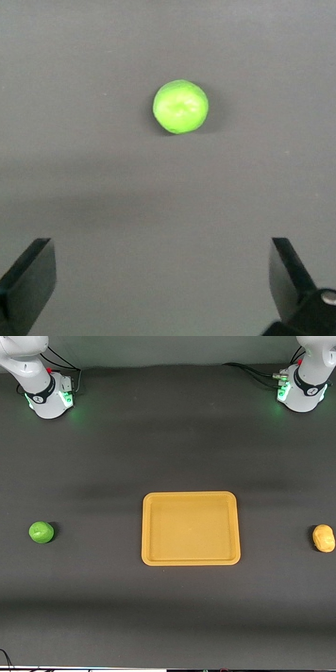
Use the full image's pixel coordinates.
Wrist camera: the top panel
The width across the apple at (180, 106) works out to 7.3 centimeters.
